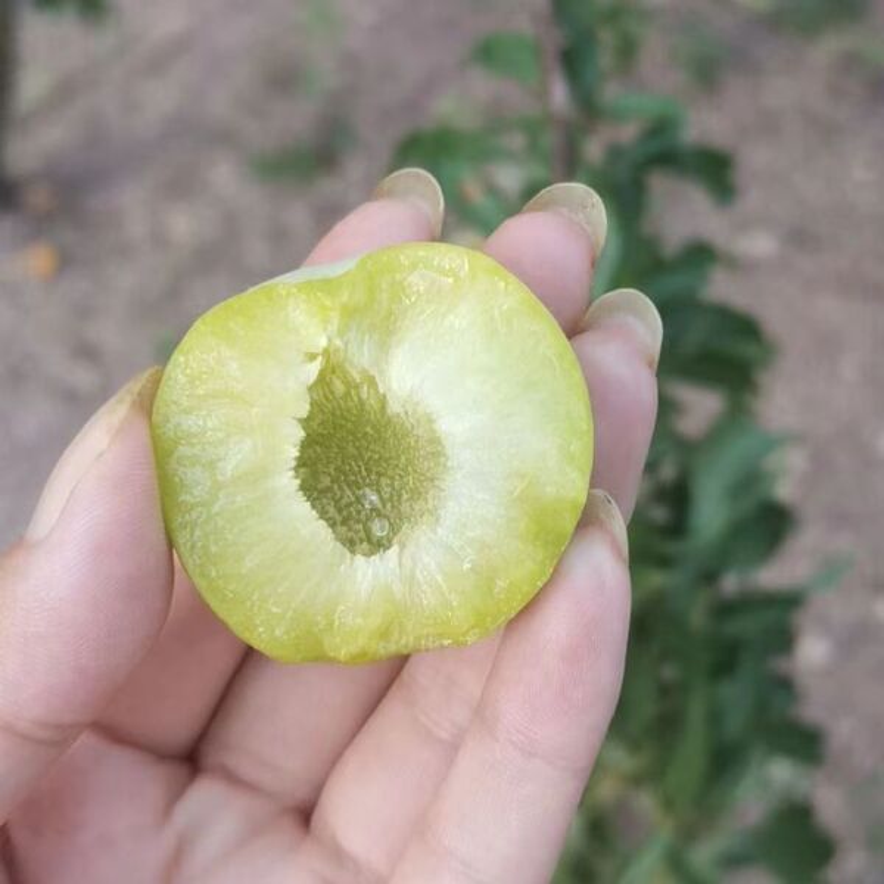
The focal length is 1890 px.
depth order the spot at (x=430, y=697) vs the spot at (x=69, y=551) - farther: The spot at (x=430, y=697).
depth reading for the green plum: 192mm.
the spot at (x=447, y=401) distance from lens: 186mm.
